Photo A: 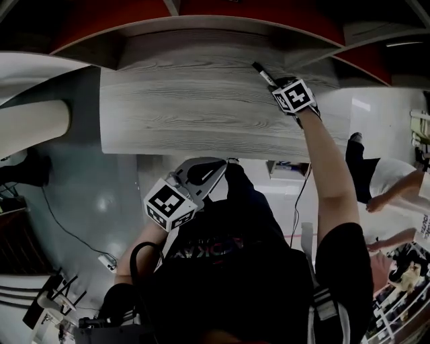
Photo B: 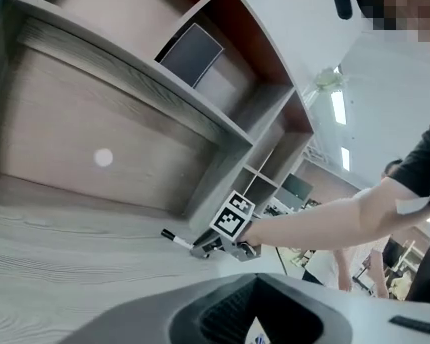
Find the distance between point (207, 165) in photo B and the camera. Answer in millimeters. About 520 millimetres.
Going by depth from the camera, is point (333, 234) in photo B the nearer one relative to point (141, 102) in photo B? Yes.
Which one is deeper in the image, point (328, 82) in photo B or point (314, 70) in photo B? Point (314, 70) in photo B.
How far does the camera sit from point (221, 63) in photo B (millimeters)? About 390 millimetres.
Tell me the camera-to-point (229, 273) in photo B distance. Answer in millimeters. About 351 millimetres.
